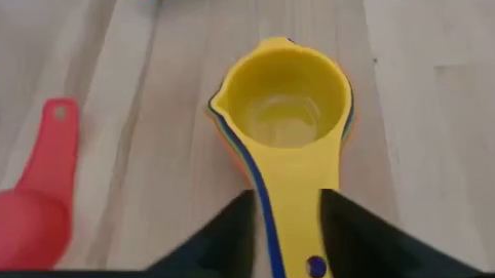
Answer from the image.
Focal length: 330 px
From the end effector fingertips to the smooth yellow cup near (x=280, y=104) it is 119 mm.
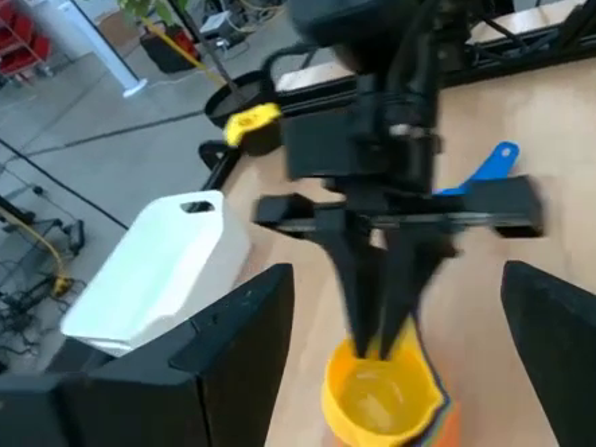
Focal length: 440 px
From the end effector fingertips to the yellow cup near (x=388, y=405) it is 230 mm.
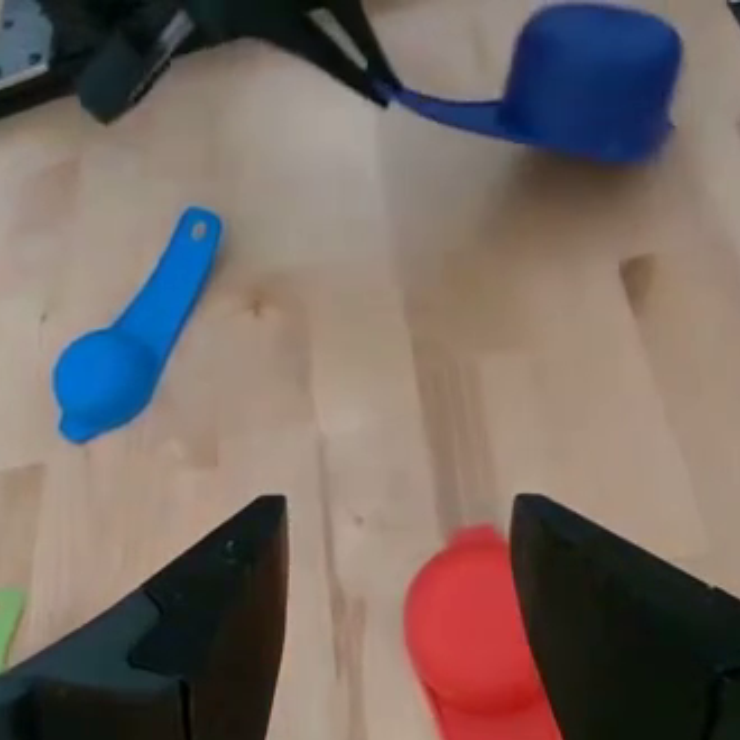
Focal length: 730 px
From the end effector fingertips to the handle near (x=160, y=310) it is 283 mm.
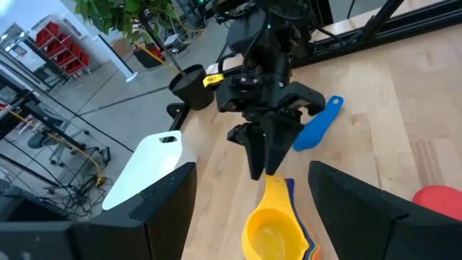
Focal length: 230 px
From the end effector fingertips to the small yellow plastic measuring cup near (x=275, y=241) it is 234 mm.
